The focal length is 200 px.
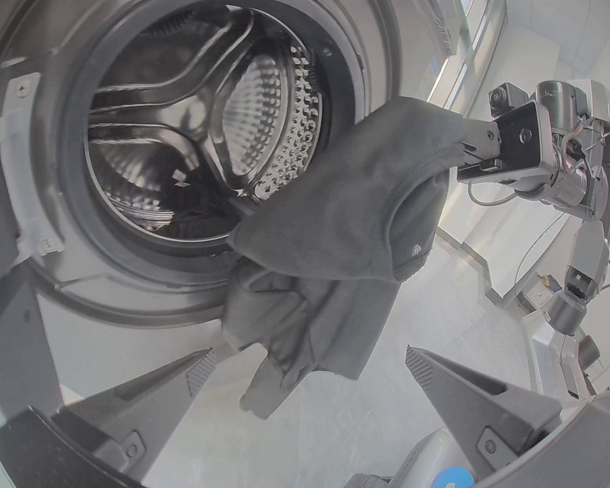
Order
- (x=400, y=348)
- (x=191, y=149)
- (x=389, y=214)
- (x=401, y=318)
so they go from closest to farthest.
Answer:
(x=389, y=214)
(x=191, y=149)
(x=400, y=348)
(x=401, y=318)

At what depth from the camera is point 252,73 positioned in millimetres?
353

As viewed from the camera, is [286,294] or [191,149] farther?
[191,149]

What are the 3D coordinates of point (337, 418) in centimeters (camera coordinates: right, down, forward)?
(8.2, 44.0, 40.3)

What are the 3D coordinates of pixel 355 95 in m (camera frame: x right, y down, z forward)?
(0.058, -0.171, 0.197)

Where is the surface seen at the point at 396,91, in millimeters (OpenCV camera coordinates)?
(128, -215, 228)

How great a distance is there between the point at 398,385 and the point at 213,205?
74.6 cm

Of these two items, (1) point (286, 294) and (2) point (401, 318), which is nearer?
(1) point (286, 294)

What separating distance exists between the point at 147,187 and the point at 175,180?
0.070m

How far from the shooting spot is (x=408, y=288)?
1.006m

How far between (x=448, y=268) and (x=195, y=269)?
1.861 m

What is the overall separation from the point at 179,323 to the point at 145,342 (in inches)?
2.21

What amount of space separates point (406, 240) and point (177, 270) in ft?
0.748

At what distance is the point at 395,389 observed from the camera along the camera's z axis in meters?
0.513

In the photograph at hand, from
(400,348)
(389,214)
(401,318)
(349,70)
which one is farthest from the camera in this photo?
(401,318)

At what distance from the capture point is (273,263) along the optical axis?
0.483 ft

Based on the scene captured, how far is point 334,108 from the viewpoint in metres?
0.241

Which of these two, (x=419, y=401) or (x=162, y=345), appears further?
(x=419, y=401)

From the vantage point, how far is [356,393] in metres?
0.474

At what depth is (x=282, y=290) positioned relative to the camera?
195 millimetres

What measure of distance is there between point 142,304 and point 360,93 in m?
0.351

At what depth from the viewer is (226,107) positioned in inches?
14.15

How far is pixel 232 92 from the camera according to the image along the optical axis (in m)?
0.349
